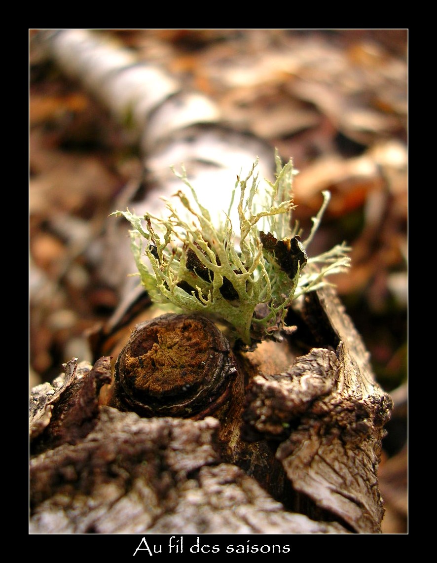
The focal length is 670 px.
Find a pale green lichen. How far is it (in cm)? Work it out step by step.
Position in the image: (233, 257)
Opposite edges: (133, 252), (347, 261)
Size in the image = √((347 − 133)² + (261 − 252)²) = 214 px
Real size ≈ 3.4 cm
Depth = focal length × real size / size in the image = 670 × 3.4 / 214 = 10.6 cm
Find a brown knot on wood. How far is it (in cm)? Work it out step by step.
Position in the image: (173, 369)
Opposite edges: (114, 385), (230, 352)
Size in the image = √((230 − 114)² + (385 − 352)²) = 121 px
Real size ≈ 1.8 cm
Depth = focal length × real size / size in the image = 670 × 1.8 / 121 = 10.0 cm
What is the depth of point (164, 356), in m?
0.100
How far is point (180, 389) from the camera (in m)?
0.098
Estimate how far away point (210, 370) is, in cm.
10.0
